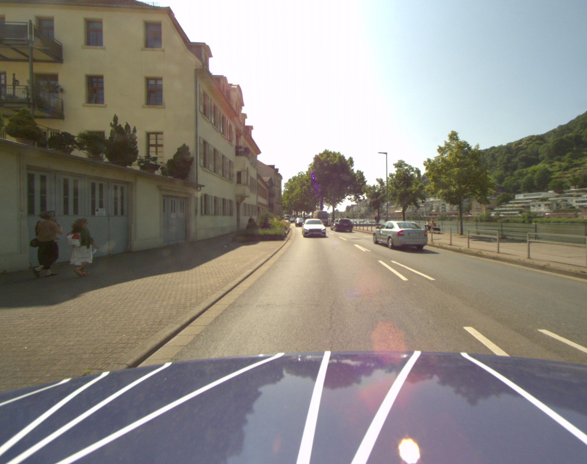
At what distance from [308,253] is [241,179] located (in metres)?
20.3

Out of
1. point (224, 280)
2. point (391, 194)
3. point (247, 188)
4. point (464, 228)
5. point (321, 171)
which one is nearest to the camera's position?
point (224, 280)

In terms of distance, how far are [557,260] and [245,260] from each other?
39.9 feet

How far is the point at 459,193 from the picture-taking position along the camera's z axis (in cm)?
1750

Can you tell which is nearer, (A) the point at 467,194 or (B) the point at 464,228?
(A) the point at 467,194

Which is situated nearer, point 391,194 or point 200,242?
point 200,242

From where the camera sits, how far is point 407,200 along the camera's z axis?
2809 cm

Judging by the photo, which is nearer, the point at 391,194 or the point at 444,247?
the point at 444,247

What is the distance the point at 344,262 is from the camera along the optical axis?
10304 millimetres

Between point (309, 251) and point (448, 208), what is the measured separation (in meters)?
12.5

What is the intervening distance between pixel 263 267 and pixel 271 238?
8830 millimetres

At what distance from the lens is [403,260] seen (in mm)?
10890

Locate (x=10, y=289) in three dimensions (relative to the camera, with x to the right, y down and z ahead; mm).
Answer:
(-6715, 1355, 7486)

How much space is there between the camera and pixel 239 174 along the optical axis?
97.2 ft

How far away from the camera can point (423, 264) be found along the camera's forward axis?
32.8 ft

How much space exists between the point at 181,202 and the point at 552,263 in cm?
1833

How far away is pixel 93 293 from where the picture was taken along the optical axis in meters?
6.77

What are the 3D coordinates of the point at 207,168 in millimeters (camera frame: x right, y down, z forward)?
(-6045, -4679, 20094)

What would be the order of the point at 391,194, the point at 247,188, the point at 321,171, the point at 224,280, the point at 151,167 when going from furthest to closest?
the point at 321,171 → the point at 391,194 → the point at 247,188 → the point at 151,167 → the point at 224,280

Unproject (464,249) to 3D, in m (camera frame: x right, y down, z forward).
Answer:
(9.41, 0.97, 13.41)

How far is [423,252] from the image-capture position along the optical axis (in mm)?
11576

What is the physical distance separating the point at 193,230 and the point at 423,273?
14154 mm

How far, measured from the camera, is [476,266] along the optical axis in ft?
31.6
